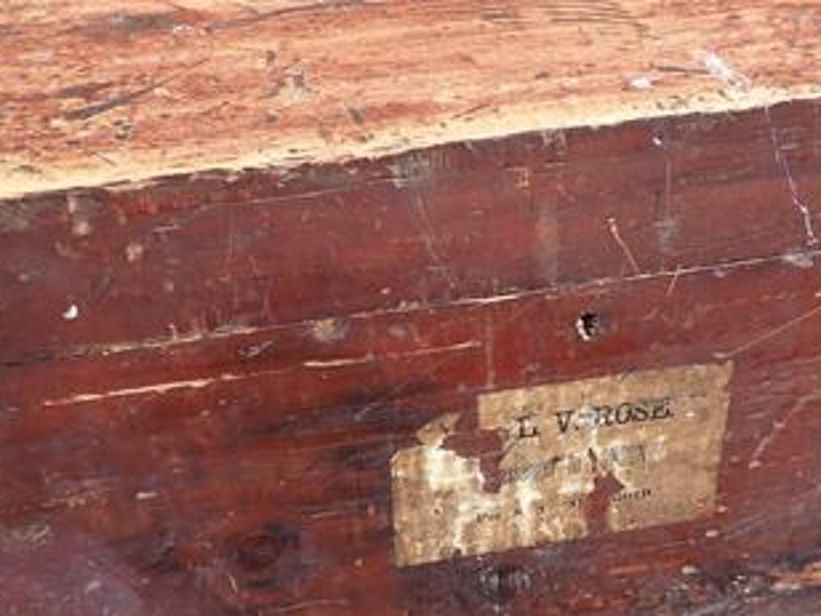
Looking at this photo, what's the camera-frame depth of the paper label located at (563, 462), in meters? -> 1.365 meters
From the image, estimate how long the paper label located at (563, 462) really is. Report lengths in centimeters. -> 20.4 centimeters
